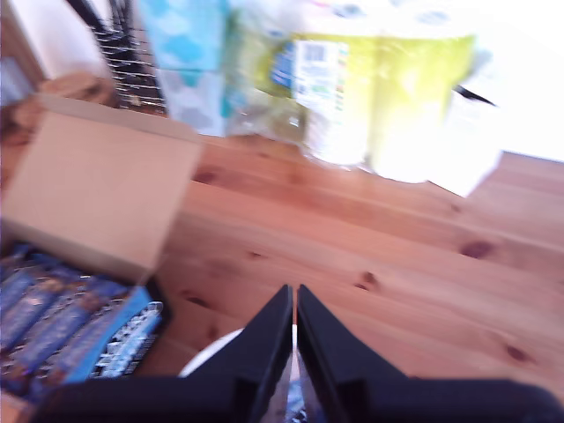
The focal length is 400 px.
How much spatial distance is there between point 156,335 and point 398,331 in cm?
25.9

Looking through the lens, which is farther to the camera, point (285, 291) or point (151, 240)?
point (151, 240)

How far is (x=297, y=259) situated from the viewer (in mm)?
506

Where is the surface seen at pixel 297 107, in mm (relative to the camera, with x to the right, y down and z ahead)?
(15, -168, 628)

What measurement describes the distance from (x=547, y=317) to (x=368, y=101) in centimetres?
33.0

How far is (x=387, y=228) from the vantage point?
0.533 meters

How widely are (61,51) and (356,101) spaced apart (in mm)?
757

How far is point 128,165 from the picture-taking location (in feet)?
1.454

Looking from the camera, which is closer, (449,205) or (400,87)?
(400,87)

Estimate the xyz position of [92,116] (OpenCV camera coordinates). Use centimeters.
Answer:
(-22.8, -11.3, 46.9)

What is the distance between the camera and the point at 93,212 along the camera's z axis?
17.15 inches

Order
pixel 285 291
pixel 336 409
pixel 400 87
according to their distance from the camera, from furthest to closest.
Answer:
1. pixel 400 87
2. pixel 285 291
3. pixel 336 409

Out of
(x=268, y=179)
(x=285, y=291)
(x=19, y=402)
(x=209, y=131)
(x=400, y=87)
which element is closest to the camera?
(x=285, y=291)

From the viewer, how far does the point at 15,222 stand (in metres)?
0.465

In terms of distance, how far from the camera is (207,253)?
1.726 ft

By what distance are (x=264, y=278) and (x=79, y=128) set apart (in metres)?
0.285

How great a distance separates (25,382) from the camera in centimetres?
35.4

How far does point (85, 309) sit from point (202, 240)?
17.6 centimetres

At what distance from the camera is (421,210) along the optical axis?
0.553 metres

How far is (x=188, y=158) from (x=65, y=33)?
0.686 meters

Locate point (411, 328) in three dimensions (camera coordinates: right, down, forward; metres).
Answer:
(0.132, 0.122, 0.427)

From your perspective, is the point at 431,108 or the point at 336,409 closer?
the point at 336,409

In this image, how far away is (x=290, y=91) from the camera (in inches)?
22.00
